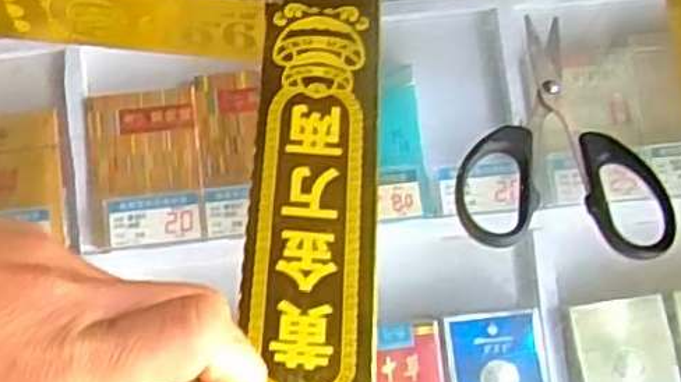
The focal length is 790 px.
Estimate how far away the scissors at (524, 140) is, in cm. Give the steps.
Edge pixels: (527, 17), (527, 230)
Real span across the line of sight ≈ 8.2 cm
Apparent span = 230 - 17 = 213 px
Distance from the camera = focal length · real span / apparent span = 790 · 8.2 / 213 = 30.4 cm
